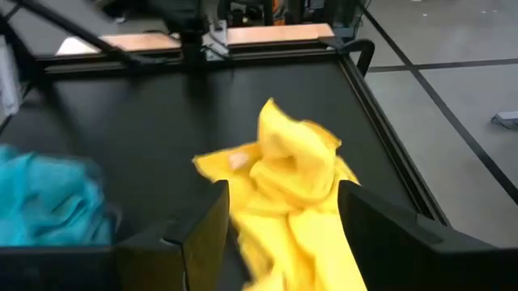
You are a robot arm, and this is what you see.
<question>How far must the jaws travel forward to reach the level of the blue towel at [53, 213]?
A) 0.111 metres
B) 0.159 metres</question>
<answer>B</answer>
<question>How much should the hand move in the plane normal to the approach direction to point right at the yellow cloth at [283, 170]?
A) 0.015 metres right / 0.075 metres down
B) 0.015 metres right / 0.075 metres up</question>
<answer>A</answer>
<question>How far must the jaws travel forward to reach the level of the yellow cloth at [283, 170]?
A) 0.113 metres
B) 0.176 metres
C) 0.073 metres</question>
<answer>B</answer>
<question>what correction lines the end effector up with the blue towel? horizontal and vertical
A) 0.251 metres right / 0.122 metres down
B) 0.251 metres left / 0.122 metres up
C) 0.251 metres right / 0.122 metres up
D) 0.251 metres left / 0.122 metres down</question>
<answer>D</answer>
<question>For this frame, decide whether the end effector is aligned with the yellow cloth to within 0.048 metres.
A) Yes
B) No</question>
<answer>B</answer>
